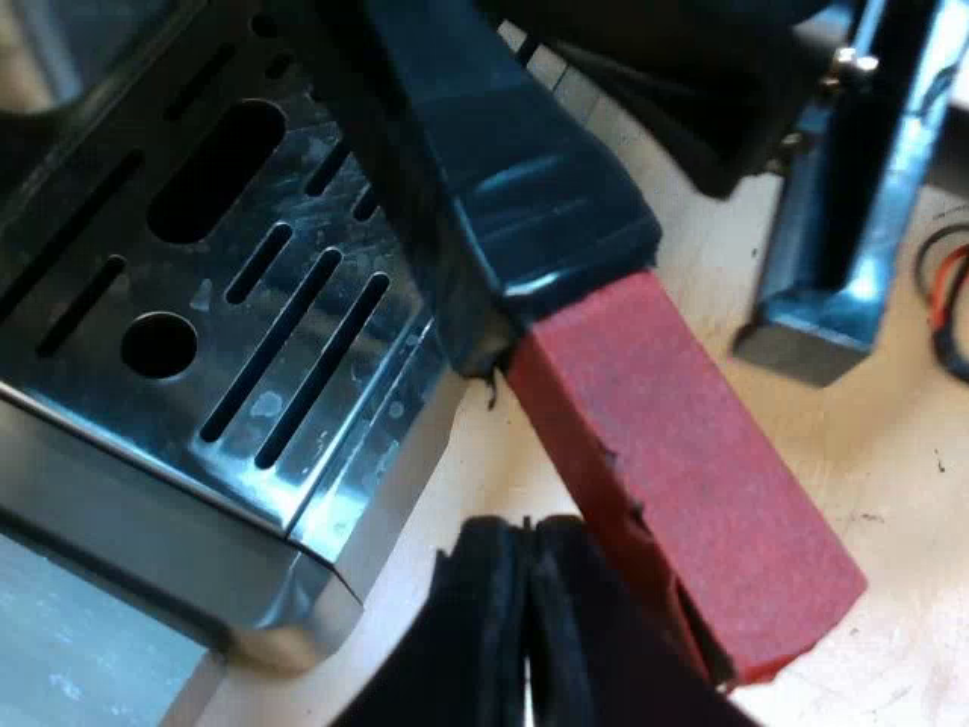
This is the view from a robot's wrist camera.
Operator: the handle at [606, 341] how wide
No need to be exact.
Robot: 22 mm
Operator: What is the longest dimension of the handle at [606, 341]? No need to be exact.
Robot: 45 mm
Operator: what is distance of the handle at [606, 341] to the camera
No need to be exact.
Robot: 108 mm
